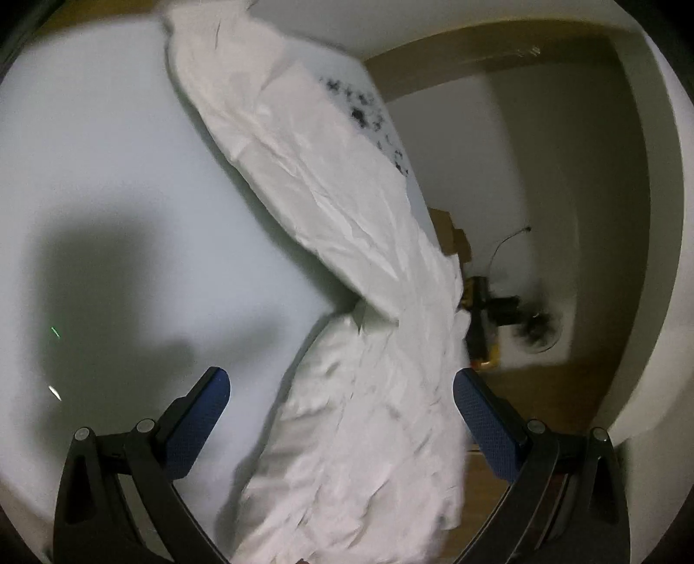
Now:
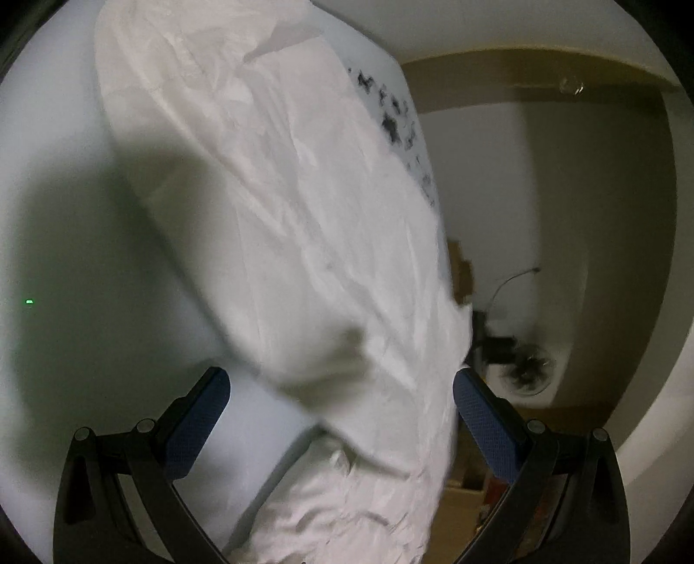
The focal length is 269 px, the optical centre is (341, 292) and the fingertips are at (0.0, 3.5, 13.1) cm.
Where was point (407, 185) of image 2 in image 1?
[374, 155]
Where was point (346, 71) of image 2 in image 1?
[319, 83]
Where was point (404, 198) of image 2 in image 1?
[373, 165]
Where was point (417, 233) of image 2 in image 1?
[386, 189]
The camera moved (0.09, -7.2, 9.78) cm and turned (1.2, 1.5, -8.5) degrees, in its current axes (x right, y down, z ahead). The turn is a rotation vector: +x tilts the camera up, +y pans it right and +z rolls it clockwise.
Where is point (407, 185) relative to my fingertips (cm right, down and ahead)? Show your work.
Same point in image 1: (374, 155)
Lens distortion: too large to triangulate
Depth ~ 25.6 cm
Right of the camera ~ 6.8 cm
Down from the camera ~ -11.1 cm
From the fingertips = (right, down, depth) - fingertips = (6.8, -11.1, 25.6) - (0.0, 3.5, 13.1) = (6.8, -14.6, 12.5) cm
Would closing now pinch that exact spot? no
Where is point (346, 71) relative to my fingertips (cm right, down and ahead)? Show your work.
Same point in image 1: (319, 83)
Lens distortion: too large to triangulate
Depth ~ 18.2 cm
Right of the camera ~ 0.5 cm
Down from the camera ~ -20.1 cm
From the fingertips = (right, down, depth) - fingertips = (0.5, -20.1, 18.2) - (0.0, 3.5, 13.1) = (0.5, -23.6, 5.1) cm
Would closing now pinch that exact spot? no
